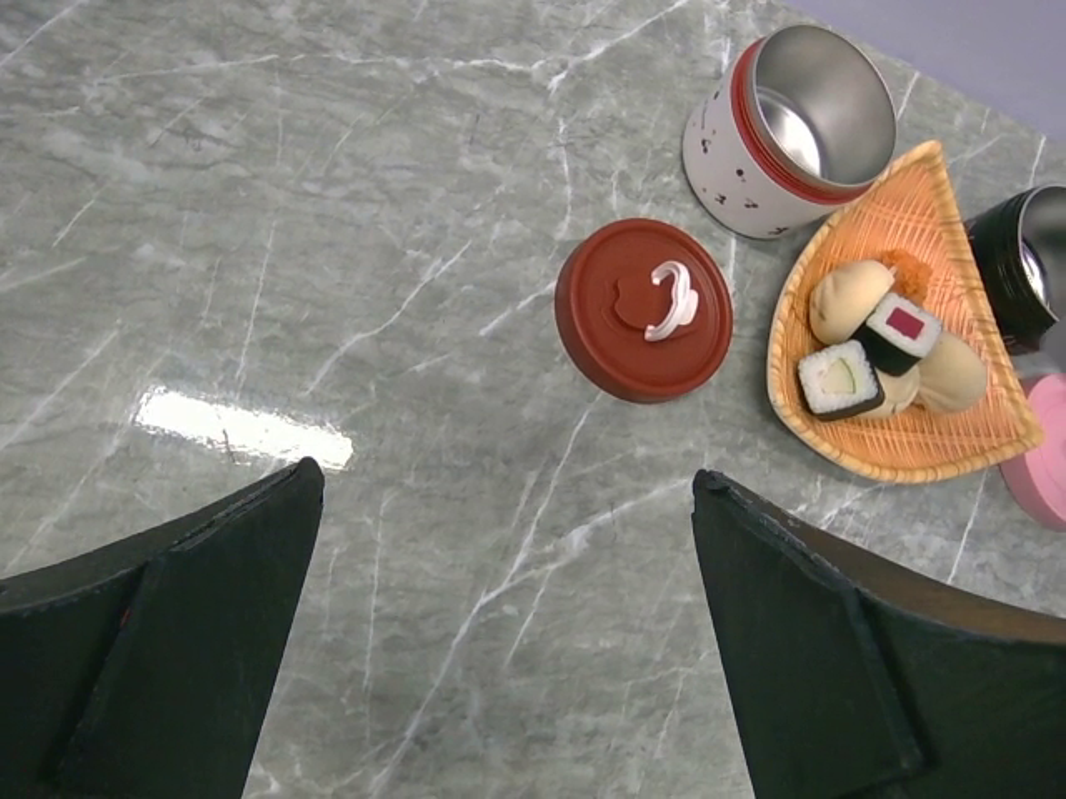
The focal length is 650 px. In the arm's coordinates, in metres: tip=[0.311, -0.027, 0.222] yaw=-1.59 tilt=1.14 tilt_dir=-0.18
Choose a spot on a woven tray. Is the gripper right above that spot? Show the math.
Woven tray: pixel (908, 212)
Going straight down, the gripper lands at: (386, 521)
Gap right in the image: about 0.341 m
Gap up in the image: about 0.223 m
Image right, in the arm's axes = (cos(yaw), sin(yaw)) = (cos(-1.59), sin(-1.59)) = (-0.019, -1.000)
Image up, in the arm's axes = (-sin(yaw), cos(yaw)) = (1.000, -0.019)
Move = gap right * image right + gap up * image up = 0.341 * (-0.019, -1.000) + 0.223 * (1.000, -0.019) = (0.217, -0.345) m
Goal = tip + move = (0.311, -0.027) + (0.217, -0.345) = (0.528, -0.372) m
Distance to move = sqrt(0.217^2 + (-0.345)^2) = 0.408 m
Lined up (within 0.02 m)? 0.408 >= 0.02, so no
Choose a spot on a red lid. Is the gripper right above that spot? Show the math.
Red lid: pixel (608, 300)
Going straight down, the gripper lands at: (386, 521)
Gap right in the image: about 0.119 m
Gap up in the image: about 0.133 m
Image right, in the arm's axes = (cos(yaw), sin(yaw)) = (cos(-1.59), sin(-1.59)) = (-0.019, -1.000)
Image up, in the arm's axes = (-sin(yaw), cos(yaw)) = (1.000, -0.019)
Move = gap right * image right + gap up * image up = 0.119 * (-0.019, -1.000) + 0.133 * (1.000, -0.019) = (0.131, -0.122) m
Goal = tip + move = (0.311, -0.027) + (0.131, -0.122) = (0.442, -0.149) m
Distance to move = sqrt(0.131^2 + (-0.122)^2) = 0.179 m
Lined up (within 0.02 m)? 0.179 >= 0.02, so no
